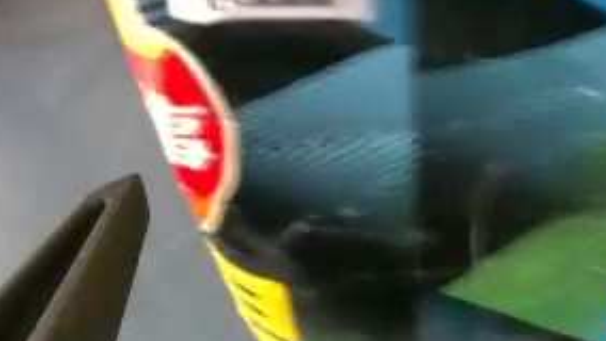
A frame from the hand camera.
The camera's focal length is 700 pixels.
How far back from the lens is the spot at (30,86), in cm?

37.9

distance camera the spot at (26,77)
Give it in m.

0.384

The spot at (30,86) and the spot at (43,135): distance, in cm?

4.6

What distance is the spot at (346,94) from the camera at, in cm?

5.6

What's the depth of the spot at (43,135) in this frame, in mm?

346

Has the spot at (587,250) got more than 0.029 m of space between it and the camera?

Yep.

